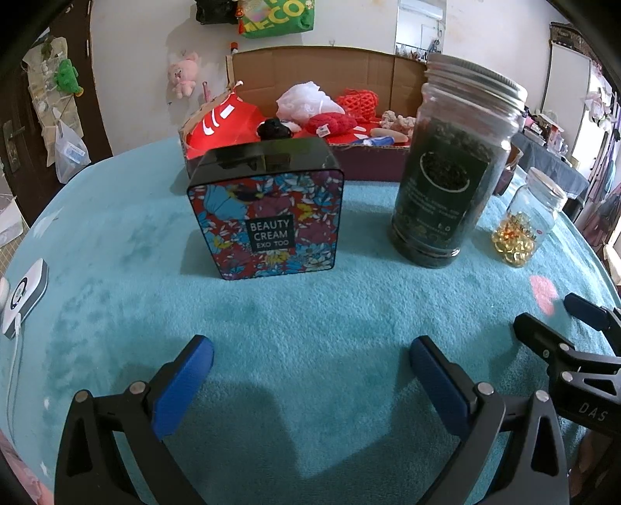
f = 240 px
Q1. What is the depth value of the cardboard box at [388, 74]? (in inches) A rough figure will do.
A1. About 12 inches from the camera.

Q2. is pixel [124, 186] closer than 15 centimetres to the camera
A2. no

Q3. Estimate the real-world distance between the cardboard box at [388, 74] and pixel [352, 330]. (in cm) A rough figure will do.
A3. About 44 centimetres apart.

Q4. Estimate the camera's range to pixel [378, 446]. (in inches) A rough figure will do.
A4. The depth is 3 inches.

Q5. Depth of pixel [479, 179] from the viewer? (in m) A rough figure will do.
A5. Close to 0.09 metres.

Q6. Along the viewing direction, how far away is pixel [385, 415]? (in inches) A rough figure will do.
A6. Somewhere near 3 inches.

